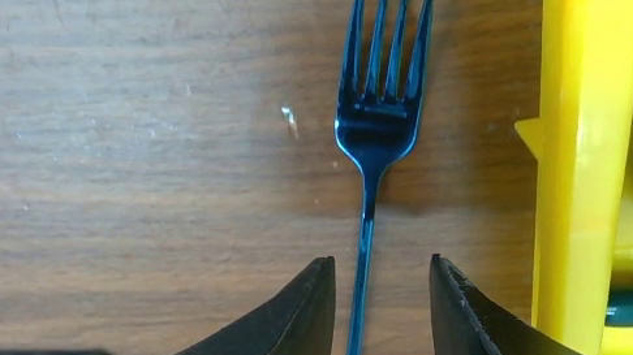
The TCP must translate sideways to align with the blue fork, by 0.001m to the left.
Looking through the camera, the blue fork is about 0.149m away.
